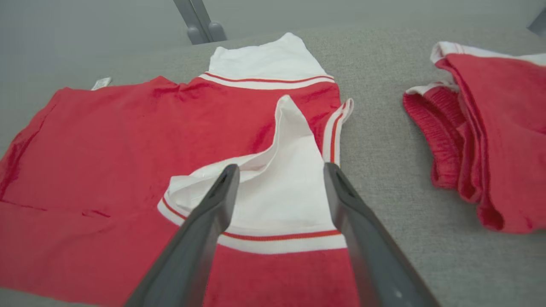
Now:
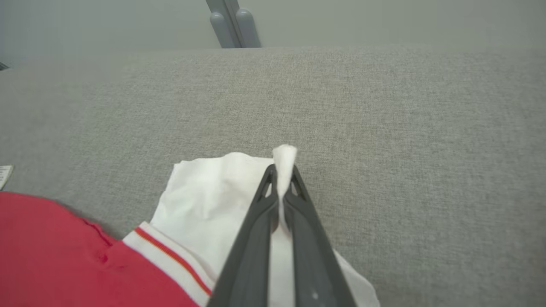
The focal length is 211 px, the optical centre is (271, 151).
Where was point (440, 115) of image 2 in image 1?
[343, 56]
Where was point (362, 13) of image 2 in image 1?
[307, 16]
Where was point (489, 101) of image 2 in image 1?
[371, 45]
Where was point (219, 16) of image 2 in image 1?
[194, 29]
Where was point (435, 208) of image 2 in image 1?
[339, 98]
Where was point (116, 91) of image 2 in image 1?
[129, 75]
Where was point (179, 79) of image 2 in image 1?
[176, 61]
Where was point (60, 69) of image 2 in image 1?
[75, 70]
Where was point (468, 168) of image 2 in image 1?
[357, 78]
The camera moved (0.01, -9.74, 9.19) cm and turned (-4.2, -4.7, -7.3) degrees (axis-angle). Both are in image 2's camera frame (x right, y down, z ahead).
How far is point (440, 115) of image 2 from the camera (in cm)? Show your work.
Match in image 1: (343, 56)
Lens distortion: small
Corrected for the turn = (343, 56) rotated by (4.2, 4.7, 7.3) degrees = (379, 45)
Shift in y = 45 − 115 = -70 px
Pixels from centre = 45 − 151 = -106 px
Depth = (focal length × move down − pixels from centre × move ahead) ÷ shift = (211 × (-9.74) − (-106) × 9.19) ÷ (-70) = (-2055.14 − (-974.14)) ÷ (-70) = -1081 ÷ (-70) = 15.4 cm
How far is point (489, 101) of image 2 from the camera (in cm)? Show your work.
Match in image 1: (371, 45)
Lens distortion: too large to triangulate
Depth by eye ≈ 15.4 cm
